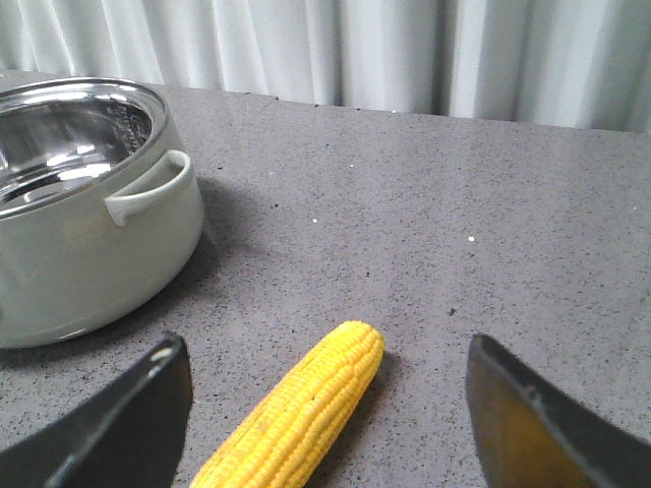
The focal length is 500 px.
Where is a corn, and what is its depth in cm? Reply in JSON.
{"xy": [279, 444], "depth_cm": 27.0}
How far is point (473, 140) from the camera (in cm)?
59.6
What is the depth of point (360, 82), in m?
0.689
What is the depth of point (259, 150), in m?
0.621
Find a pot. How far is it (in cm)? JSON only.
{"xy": [103, 207], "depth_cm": 34.5}
